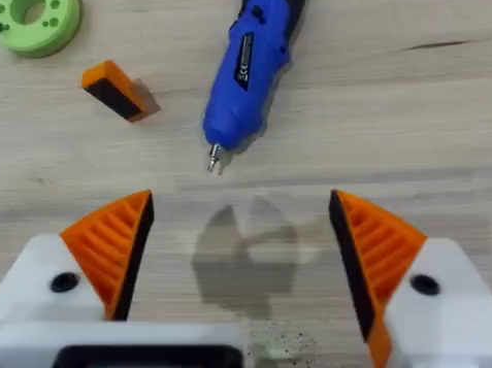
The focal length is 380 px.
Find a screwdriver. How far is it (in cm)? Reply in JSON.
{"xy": [257, 57], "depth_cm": 31.1}
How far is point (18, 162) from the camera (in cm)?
36.6
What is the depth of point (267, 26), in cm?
31.5
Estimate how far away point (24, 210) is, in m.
0.36
